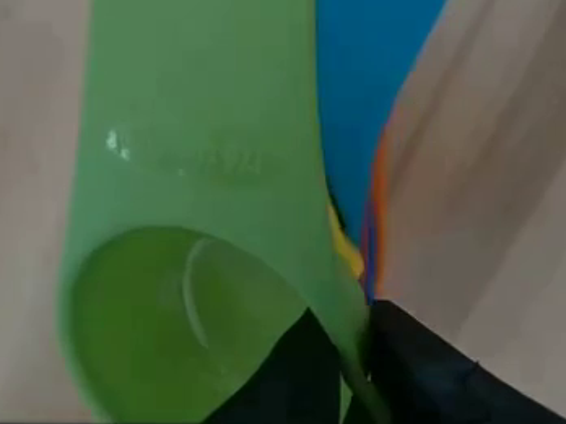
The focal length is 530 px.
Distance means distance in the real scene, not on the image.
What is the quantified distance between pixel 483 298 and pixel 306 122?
0.430 feet

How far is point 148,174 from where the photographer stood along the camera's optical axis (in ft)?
0.347

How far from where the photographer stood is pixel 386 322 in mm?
92

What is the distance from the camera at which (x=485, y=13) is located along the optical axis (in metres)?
0.177

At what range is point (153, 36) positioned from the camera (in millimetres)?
102

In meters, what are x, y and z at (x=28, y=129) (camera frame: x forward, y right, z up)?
(0.215, -0.100, 0.032)

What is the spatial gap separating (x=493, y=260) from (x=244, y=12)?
139mm

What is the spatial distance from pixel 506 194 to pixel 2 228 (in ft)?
0.662

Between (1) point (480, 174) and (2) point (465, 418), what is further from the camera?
(1) point (480, 174)

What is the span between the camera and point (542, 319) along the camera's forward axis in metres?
0.193

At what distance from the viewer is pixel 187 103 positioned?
10.2 cm

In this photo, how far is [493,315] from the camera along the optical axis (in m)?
0.196

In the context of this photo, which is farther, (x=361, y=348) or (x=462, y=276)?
(x=462, y=276)

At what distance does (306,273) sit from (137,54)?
54 mm

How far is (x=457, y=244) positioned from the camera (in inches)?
7.60

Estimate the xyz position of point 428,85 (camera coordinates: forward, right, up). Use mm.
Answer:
(185, 51, 44)

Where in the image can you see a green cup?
(182, 267)

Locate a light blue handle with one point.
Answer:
[386, 54]

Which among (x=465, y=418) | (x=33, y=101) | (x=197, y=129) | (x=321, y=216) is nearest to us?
(x=465, y=418)
